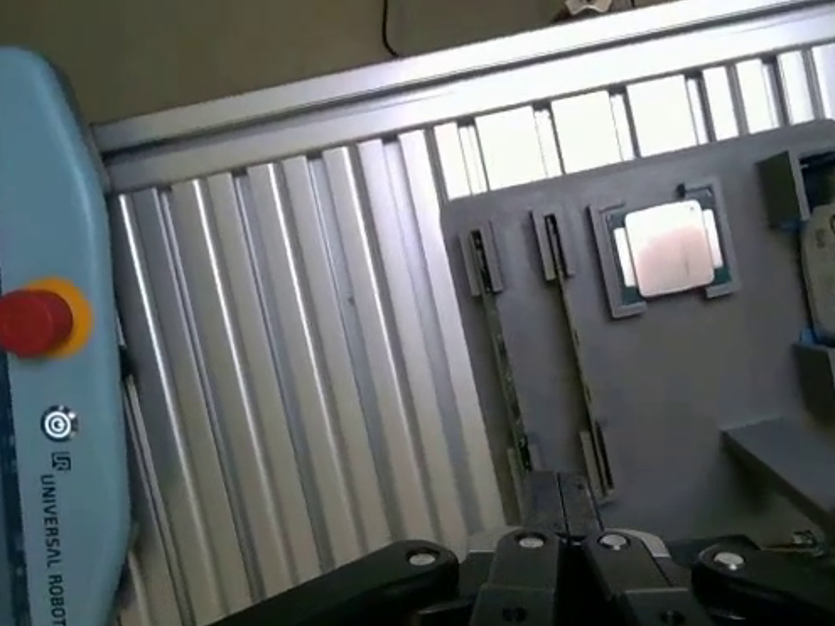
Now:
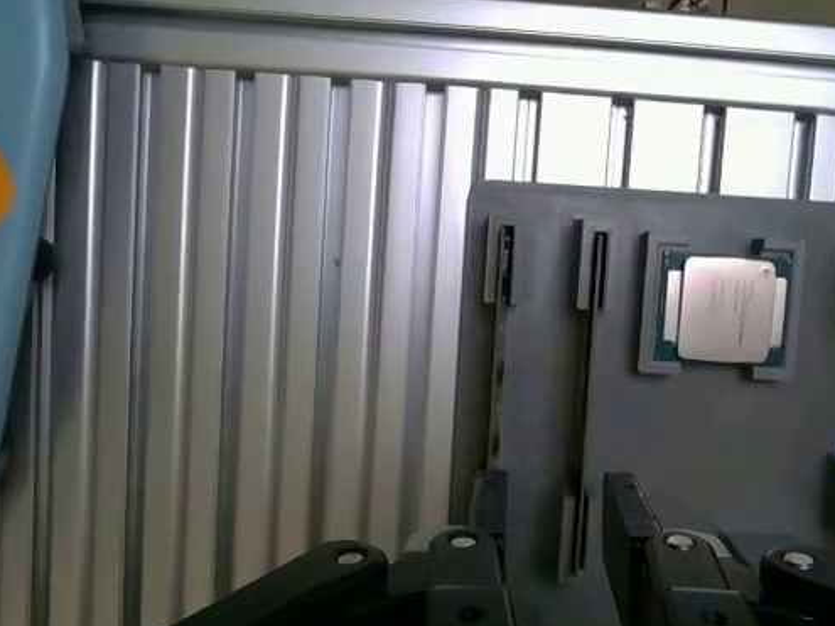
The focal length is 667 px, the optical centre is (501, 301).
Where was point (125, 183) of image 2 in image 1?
[168, 284]
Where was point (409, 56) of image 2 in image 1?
[360, 120]
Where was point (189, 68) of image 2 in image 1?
[194, 180]
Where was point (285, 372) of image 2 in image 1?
[334, 398]
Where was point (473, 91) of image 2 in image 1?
[420, 133]
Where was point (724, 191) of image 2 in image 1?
[644, 153]
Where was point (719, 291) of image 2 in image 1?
[659, 235]
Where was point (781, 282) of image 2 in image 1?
[708, 213]
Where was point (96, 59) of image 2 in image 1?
[121, 193]
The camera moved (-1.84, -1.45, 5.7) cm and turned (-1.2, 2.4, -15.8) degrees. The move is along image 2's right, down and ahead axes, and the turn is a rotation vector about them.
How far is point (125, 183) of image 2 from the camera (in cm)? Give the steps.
Same point in image 1: (168, 284)
Lens distortion: small
Corrected for the turn = (168, 284) rotated by (1.2, -2.4, 15.8) degrees = (152, 174)
Parallax in x = 152 − 125 = 27 px
Pixels from centre = 152 − 501 = -349 px
Depth = (focal length × move right − pixels from centre × move ahead) ÷ parallax = (667 × (-1.84) − (-349) × 5.7) ÷ 27 = (-1227.28 − (-1989.3)) ÷ 27 = 762.02 ÷ 27 = 28.2 cm
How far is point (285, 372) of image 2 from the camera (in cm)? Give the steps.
Same point in image 1: (334, 398)
Lens distortion: small
Corrected for the turn = (334, 398) rotated by (1.2, -2.4, 15.8) degrees = (286, 332)
Parallax in y = 332 − 372 = -40 px
Pixels from centre = 332 − 301 = 31 px
Depth = (focal length × move down − pixels from centre × move ahead) ÷ parallax = (667 × (-1.45) − 31 × 5.7) ÷ (-40) = (-967.15 − 176.7) ÷ (-40) = -1143.85 ÷ (-40) = 28.6 cm
